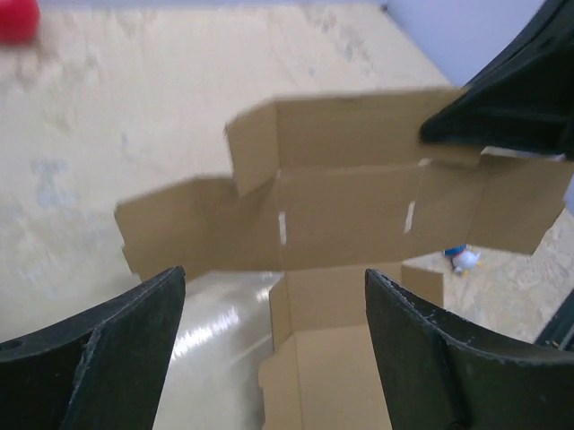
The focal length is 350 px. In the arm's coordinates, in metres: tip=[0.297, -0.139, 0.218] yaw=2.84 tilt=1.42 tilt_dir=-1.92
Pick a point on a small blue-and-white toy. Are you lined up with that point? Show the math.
Small blue-and-white toy: pixel (463, 259)
Going straight down, the gripper lands at: (209, 363)
Error right in the image ≈ 0.313 m
Error up in the image ≈ 0.145 m
Image right, in the arm's axes = (cos(yaw), sin(yaw)) = (cos(2.84), sin(2.84)) = (-0.955, 0.297)
Image up, in the arm's axes = (-sin(yaw), cos(yaw)) = (-0.297, -0.955)
Move = error right * image right + error up * image up = 0.313 * (-0.955, 0.297) + 0.145 * (-0.297, -0.955) = (-0.342, -0.046) m
Goal = tip + move = (0.297, -0.139) + (-0.342, -0.046) = (-0.045, -0.185) m
Distance to move = sqrt((-0.342)^2 + (-0.046)^2) = 0.345 m
Lined up (within 0.02 m)? 0.345 >= 0.02, so no
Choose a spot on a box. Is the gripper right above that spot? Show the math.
Box: pixel (335, 193)
Going straight down, the gripper lands at: (209, 363)
Error right in the image ≈ 0.062 m
Error up in the image ≈ 0.099 m
Image right, in the arm's axes = (cos(yaw), sin(yaw)) = (cos(2.84), sin(2.84)) = (-0.955, 0.297)
Image up, in the arm's axes = (-sin(yaw), cos(yaw)) = (-0.297, -0.955)
Move = error right * image right + error up * image up = 0.062 * (-0.955, 0.297) + 0.099 * (-0.297, -0.955) = (-0.089, -0.076) m
Goal = tip + move = (0.297, -0.139) + (-0.089, -0.076) = (0.208, -0.215) m
Distance to move = sqrt((-0.089)^2 + (-0.076)^2) = 0.117 m
Lined up (within 0.02 m)? 0.117 >= 0.02, so no
